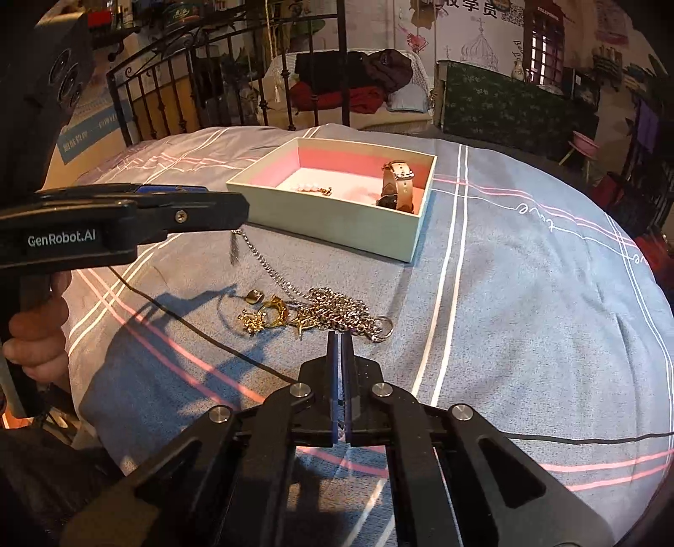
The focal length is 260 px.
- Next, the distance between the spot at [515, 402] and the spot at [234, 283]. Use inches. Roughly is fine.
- 9 in
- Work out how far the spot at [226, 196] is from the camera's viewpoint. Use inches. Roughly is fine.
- 4 in
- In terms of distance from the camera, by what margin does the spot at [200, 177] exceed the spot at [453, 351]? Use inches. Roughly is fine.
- 10 in
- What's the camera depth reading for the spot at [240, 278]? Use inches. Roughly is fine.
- 8 in
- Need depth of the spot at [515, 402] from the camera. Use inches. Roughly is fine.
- 5 in
